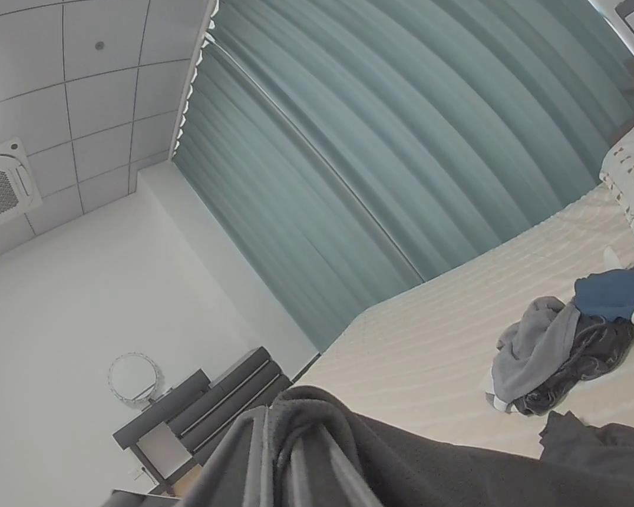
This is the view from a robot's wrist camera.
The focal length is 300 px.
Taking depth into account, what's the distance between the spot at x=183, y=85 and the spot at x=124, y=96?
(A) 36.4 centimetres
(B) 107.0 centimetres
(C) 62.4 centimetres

C

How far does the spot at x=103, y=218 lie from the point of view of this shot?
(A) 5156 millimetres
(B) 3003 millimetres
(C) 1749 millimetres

B

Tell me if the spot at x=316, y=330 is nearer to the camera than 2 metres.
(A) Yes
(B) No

B

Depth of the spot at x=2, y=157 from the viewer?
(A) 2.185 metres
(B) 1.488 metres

B

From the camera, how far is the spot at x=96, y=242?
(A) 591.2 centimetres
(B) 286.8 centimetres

B

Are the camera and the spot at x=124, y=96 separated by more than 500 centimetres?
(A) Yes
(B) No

B

